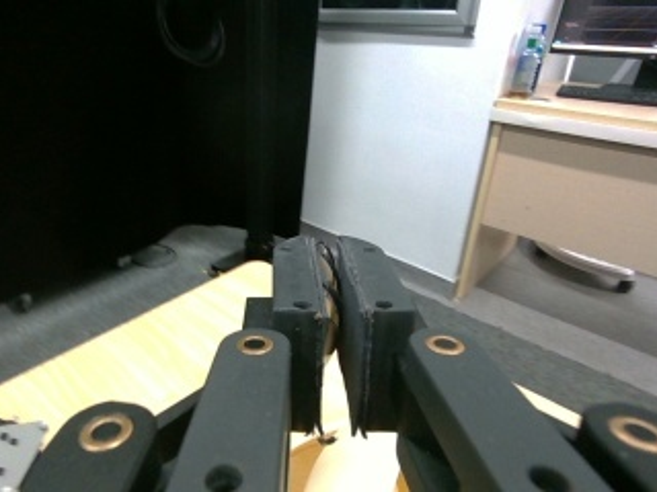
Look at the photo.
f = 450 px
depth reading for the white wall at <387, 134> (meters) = 1.66
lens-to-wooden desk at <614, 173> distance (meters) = 1.29
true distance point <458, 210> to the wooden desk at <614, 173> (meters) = 0.46
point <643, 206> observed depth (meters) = 1.28
